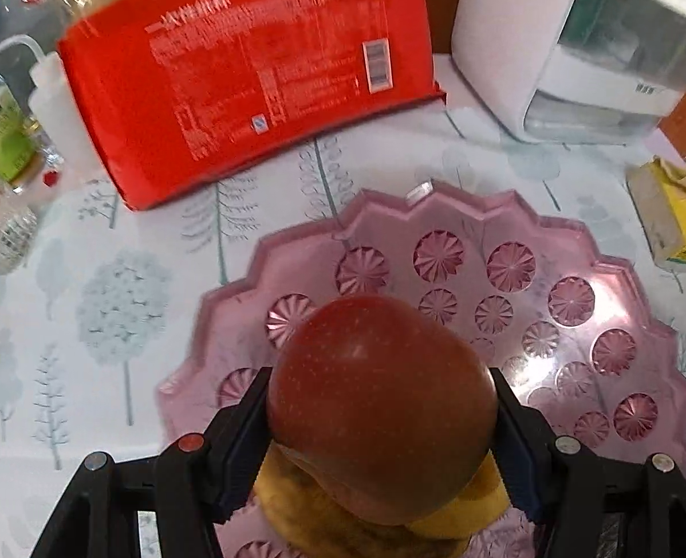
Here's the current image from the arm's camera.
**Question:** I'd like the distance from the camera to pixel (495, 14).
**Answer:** 21.5 centimeters

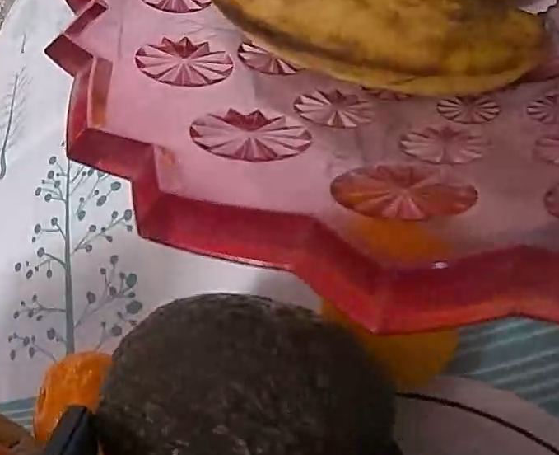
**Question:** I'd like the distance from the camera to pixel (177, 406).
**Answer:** 8.3 centimeters

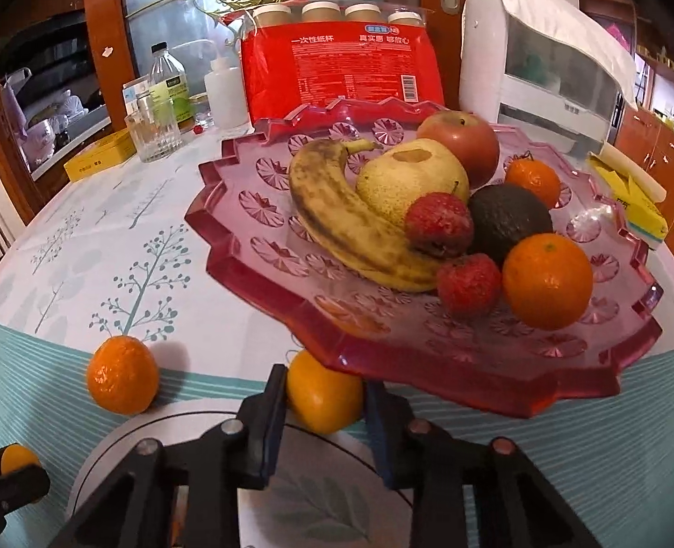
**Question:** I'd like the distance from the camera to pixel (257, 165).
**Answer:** 16.7 centimeters

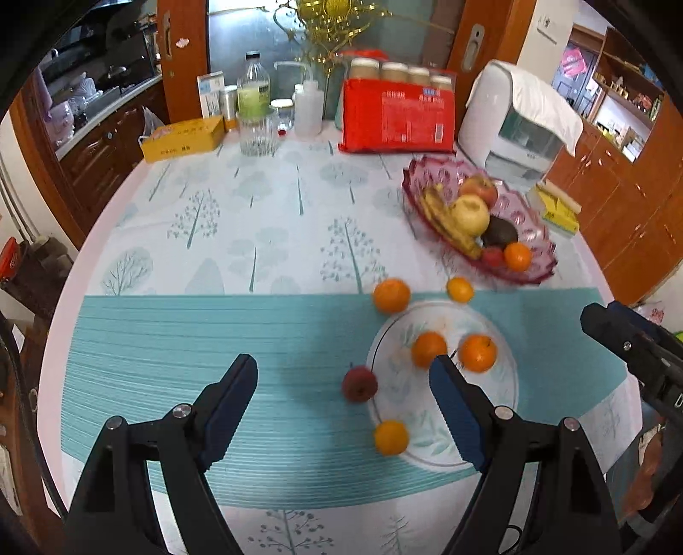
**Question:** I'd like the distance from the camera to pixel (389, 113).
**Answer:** 42.0 centimeters

